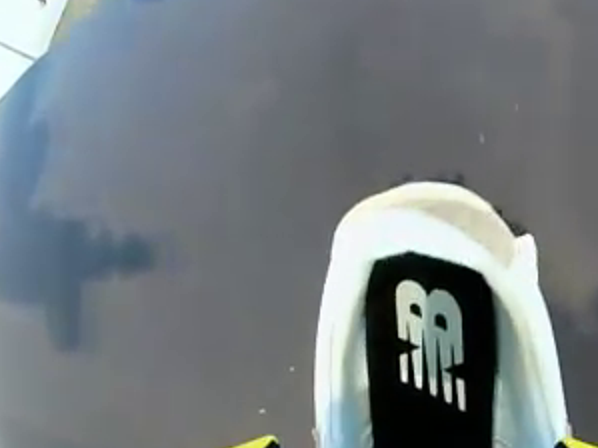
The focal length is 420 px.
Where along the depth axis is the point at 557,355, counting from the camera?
17.6 cm
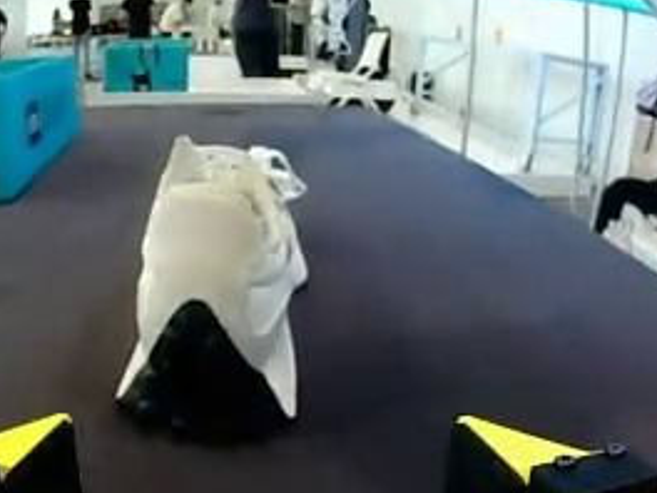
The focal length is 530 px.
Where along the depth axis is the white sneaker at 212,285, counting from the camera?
21.3 cm
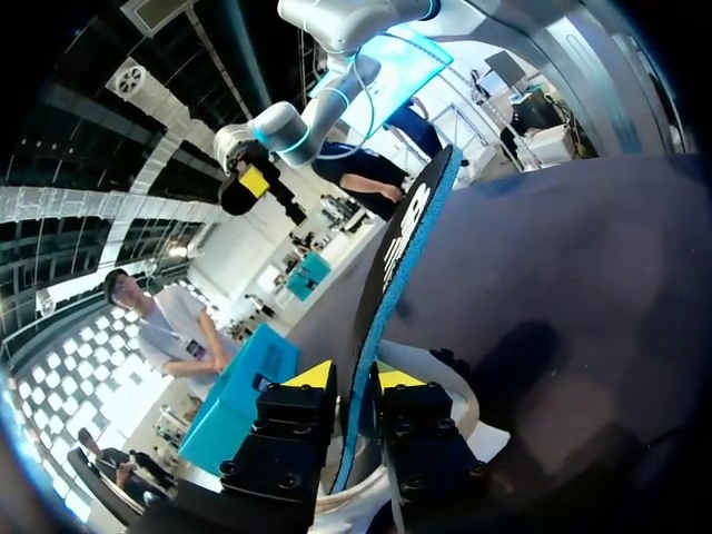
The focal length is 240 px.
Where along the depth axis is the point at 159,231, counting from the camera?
526.8 cm
